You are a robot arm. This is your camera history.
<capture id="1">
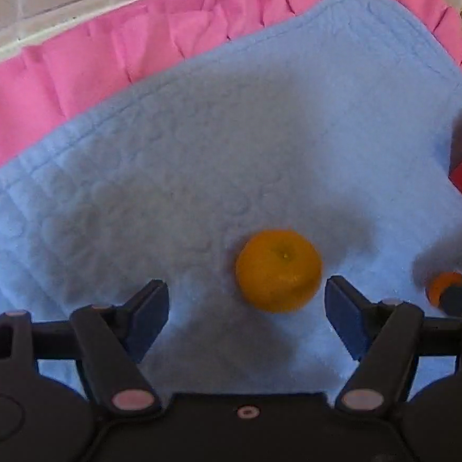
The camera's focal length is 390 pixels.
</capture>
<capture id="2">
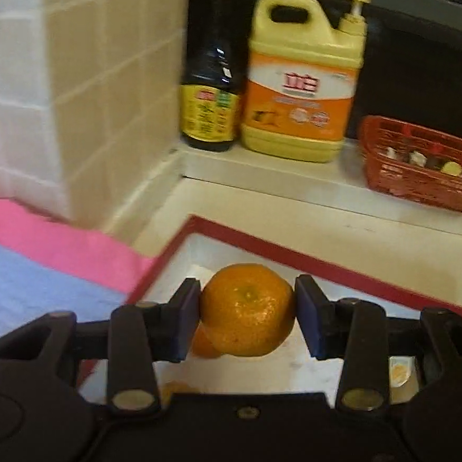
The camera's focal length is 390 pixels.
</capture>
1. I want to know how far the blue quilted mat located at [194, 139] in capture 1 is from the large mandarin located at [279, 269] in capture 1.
9.6 cm
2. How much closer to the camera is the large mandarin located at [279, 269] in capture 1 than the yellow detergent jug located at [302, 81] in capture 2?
31.4 cm
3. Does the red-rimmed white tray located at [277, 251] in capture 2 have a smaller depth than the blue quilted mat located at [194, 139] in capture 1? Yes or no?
no
